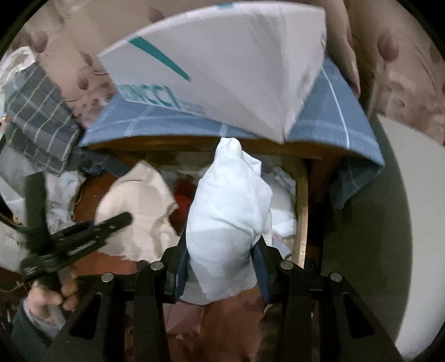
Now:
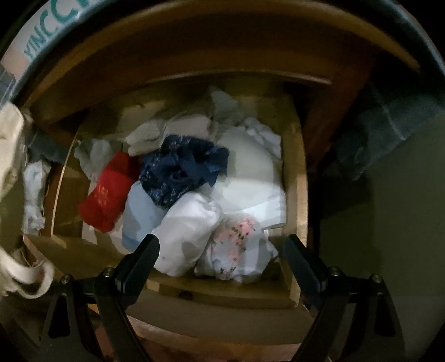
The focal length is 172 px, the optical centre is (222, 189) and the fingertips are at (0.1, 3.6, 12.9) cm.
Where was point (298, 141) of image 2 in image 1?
[305, 186]
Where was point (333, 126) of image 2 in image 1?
[325, 178]
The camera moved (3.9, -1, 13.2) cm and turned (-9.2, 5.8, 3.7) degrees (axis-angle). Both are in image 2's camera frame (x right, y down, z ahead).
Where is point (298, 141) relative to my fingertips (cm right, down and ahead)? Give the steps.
Same point in image 1: (305, 186)
Lens distortion: too large to triangulate
Depth by eye ≈ 15.9 cm
Right of the camera ≈ 7.9 cm
Down from the camera ≈ -5.0 cm
Offset = (right, down, depth) − fingertips = (7.9, -5.0, 15.9) − (0.1, 3.6, 12.9) = (7.8, -8.6, 3.0) cm
Is that point where the fingertips would close? no
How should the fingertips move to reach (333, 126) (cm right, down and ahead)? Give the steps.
Same point in image 1: (325, 178)
Lens distortion: large, but it has little effect on this depth
With the camera's turn undone = (325, 178) rotated by (9.2, -5.8, -3.7) degrees = (303, 145)
Disparity in x = 303 − 333 = -30 px
Pixels from centre = 303 − 222 = 81 px
Depth = (focal length × move right − pixels from centre × move ahead) ÷ disparity = (172 × 3.9 − 81 × 13.2) ÷ (-30) = (670.8 − 1069.2) ÷ (-30) = -398.4 ÷ (-30) = 13.3 cm
Right of the camera ≈ 10.8 cm
Down from the camera ≈ -6.1 cm
Offset = (right, down, depth) − fingertips = (10.8, -6.1, 13.3) − (0.1, 3.6, 12.9) = (10.7, -9.7, 0.4) cm
Is that point where the fingertips would close? no
